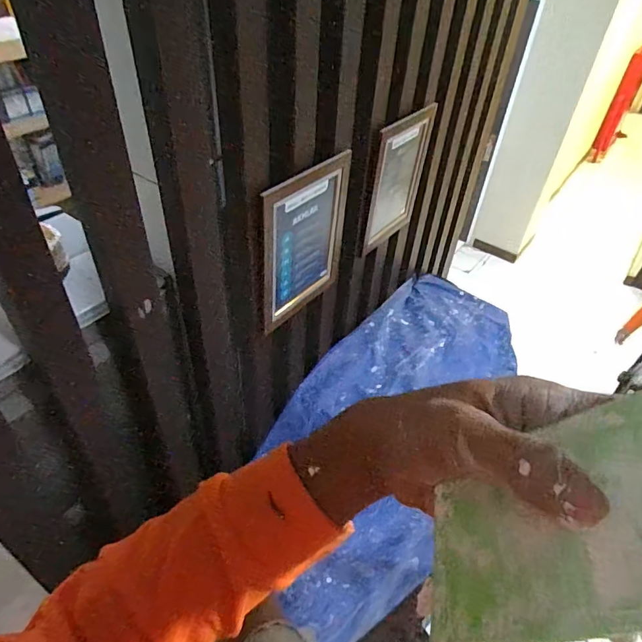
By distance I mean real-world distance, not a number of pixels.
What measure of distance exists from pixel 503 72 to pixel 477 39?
54.1cm

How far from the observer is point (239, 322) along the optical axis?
1.477m

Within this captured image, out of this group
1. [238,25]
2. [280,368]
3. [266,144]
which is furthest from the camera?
[280,368]

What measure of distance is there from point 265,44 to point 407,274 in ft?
5.518

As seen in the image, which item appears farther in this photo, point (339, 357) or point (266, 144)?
point (339, 357)

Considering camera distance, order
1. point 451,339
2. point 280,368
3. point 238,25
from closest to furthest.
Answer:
point 238,25 → point 280,368 → point 451,339

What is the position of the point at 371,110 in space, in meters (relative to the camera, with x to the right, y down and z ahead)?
(0.171, -0.708, 1.581)

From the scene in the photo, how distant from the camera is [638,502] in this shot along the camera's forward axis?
16.9cm

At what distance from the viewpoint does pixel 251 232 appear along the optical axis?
135.3cm

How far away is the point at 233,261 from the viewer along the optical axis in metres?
1.330

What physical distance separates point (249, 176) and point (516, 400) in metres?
1.142

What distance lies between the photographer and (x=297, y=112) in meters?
1.316

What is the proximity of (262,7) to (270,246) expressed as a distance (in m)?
0.606

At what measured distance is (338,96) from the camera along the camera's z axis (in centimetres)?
143.2

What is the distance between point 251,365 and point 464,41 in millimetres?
1573

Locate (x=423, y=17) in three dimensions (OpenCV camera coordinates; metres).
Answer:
(0.350, -1.033, 1.596)

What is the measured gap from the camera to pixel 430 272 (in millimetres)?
2894

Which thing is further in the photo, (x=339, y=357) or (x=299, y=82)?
(x=339, y=357)

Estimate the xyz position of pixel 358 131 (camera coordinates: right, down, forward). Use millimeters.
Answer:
(127, -639, 1587)

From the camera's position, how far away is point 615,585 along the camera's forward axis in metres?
0.158

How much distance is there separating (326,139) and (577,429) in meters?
1.423

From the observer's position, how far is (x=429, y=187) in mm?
2292
